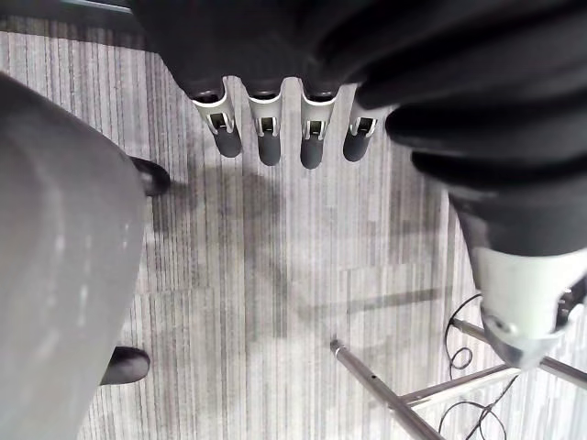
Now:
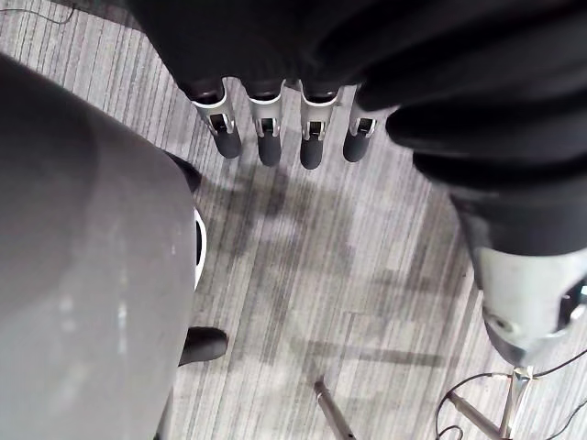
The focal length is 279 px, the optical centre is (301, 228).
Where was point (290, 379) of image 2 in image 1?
[306, 345]
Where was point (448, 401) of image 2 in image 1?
[452, 326]
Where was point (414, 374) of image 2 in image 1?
[416, 311]
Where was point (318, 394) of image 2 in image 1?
[336, 351]
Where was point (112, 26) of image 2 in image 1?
[35, 40]
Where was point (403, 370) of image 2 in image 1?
[405, 310]
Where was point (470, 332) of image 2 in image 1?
[457, 260]
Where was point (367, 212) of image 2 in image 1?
[338, 172]
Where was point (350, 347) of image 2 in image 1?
[354, 302]
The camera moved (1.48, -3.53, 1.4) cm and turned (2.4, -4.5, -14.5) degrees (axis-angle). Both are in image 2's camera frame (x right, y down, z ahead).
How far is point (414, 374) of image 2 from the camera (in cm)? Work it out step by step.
Same point in image 1: (416, 311)
Lens distortion: small
With the camera's turn undone = (416, 311) rotated by (-2.4, 4.5, 14.5) degrees = (417, 357)
Shift in y = 357 - 374 = -17 px
Pixels from centre = 357 - 228 = 129 px
Depth = (focal length * move down - pixels from centre * move ahead) / shift = (279 * (-3.53) - 129 * 1.4) / (-17) = (-984.87 - 180.6) / (-17) = -1165.47 / (-17) = 68.6 cm
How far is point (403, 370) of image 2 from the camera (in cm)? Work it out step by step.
Same point in image 1: (405, 310)
Lens distortion: small
With the camera's turn undone = (405, 310) rotated by (-2.4, 4.5, 14.5) degrees = (406, 353)
Shift in y = 353 - 370 = -17 px
Pixels from centre = 353 - 228 = 125 px
Depth = (focal length * move down - pixels from centre * move ahead) / shift = (279 * (-3.53) - 125 * 1.4) / (-17) = (-984.87 - 175) / (-17) = -1159.87 / (-17) = 68.2 cm
